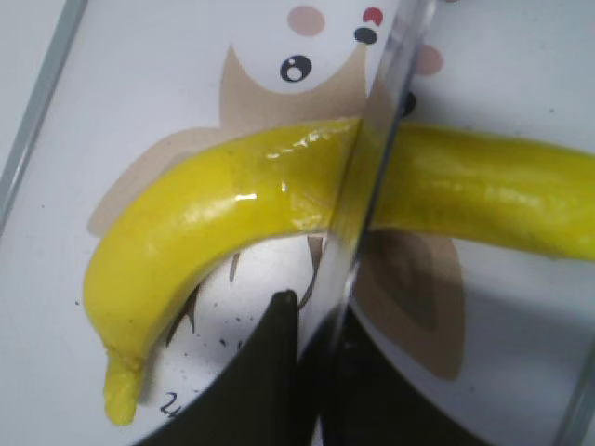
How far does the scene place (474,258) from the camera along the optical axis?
14.9 cm

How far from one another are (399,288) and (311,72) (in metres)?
0.08

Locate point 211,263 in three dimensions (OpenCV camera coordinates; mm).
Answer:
(-25, 15, 127)

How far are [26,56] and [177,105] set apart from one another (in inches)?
2.23

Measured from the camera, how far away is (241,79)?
6.01 inches

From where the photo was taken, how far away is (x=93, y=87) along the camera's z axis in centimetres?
15.8

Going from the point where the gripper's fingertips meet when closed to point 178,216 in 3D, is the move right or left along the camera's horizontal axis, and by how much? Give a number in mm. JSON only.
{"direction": "left", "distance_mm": 35}

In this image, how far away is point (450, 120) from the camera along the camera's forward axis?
0.15 metres

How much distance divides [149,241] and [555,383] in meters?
0.14

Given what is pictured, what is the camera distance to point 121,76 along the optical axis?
15.7 cm

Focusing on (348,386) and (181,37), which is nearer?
(348,386)

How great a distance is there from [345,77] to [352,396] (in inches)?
4.13

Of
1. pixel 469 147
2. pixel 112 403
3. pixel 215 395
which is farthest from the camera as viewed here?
pixel 112 403

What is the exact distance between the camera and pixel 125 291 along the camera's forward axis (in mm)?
126

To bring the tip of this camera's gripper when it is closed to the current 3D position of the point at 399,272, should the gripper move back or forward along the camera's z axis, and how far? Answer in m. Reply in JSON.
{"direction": "forward", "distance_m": 0.031}

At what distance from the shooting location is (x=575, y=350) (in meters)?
0.15

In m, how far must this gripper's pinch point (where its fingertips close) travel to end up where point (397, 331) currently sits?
0.04

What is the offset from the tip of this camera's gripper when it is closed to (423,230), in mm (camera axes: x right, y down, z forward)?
(32, -27, 7)

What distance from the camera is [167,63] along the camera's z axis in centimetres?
15.5

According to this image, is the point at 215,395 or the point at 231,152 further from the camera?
the point at 231,152

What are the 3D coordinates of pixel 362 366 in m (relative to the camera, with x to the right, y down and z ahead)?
(0.011, 0.029, 0.084)

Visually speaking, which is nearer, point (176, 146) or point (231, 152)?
point (231, 152)

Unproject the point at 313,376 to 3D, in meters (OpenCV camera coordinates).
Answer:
(0.003, 0.035, 0.095)

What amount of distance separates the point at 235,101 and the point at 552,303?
0.12 meters

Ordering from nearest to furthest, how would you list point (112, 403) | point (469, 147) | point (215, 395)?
point (215, 395)
point (469, 147)
point (112, 403)

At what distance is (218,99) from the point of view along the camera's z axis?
0.15 metres

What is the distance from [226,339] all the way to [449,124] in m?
0.10
